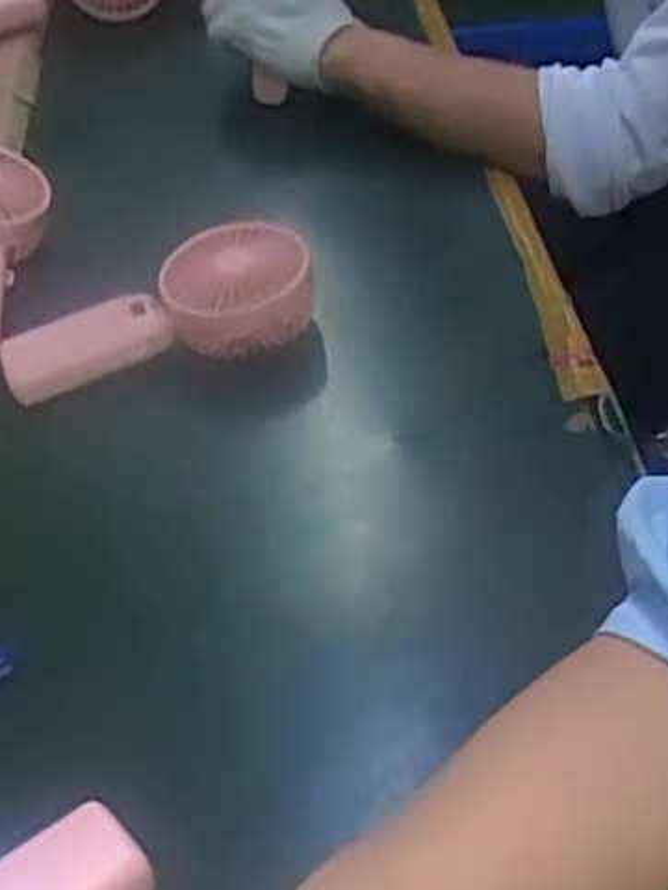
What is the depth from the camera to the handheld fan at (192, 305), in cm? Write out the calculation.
Opposite edges: (0, 352), (315, 273)
True span across the line of sight ≈ 19.0 cm
Span in pixels = √((315 − 0)² + (352 − 273)²) = 325 px
Focal length ≈ 1160 px
Distance = focal length × true span / span in pixels = 1160 × 19.0 / 325 = 67.8 cm
